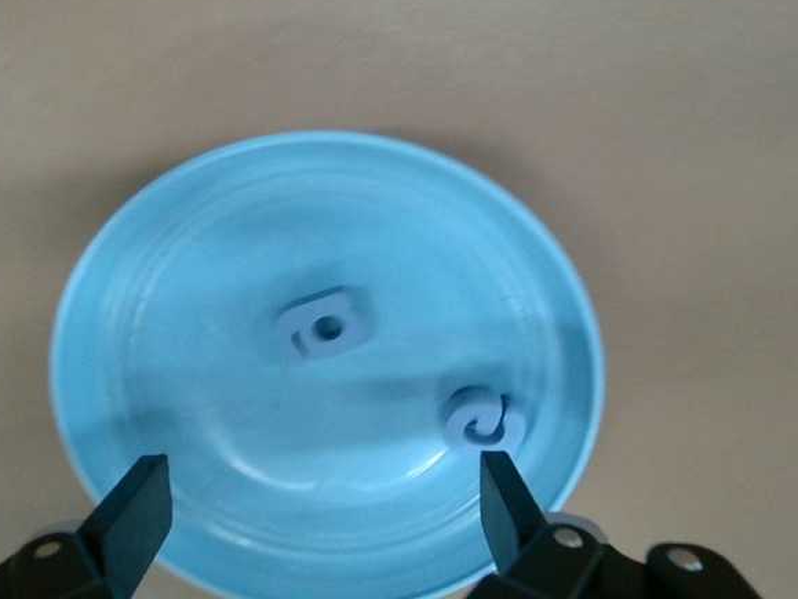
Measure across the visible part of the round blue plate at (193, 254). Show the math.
True size ≈ 19.5 cm
Edges: (50, 365), (602, 365)
Size in pixels = 602 - 50 = 552 px
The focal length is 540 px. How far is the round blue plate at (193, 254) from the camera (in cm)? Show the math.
Distance from the camera = focal length · true size / size in pixels = 540 · 19.5 / 552 = 19.1 cm
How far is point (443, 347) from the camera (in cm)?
20.7
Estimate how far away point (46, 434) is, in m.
0.23
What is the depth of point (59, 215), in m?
0.20
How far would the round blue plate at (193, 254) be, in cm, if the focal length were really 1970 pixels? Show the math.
Distance from the camera = focal length · true size / size in pixels = 1970 · 19.5 / 552 = 69.6 cm
